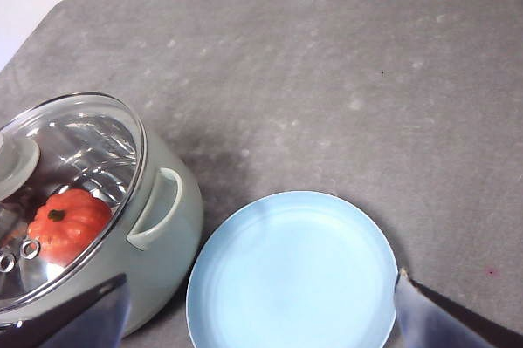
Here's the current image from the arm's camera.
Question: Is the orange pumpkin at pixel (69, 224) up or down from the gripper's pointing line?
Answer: down

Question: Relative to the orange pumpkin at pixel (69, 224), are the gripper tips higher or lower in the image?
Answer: lower

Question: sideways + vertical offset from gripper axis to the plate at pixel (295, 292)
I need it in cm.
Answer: right: 3 cm, down: 14 cm

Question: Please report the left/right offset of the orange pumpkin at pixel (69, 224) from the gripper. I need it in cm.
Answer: left: 18 cm

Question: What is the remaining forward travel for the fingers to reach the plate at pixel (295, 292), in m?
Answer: 0.21 m

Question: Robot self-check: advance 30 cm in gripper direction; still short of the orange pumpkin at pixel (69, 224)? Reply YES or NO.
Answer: NO

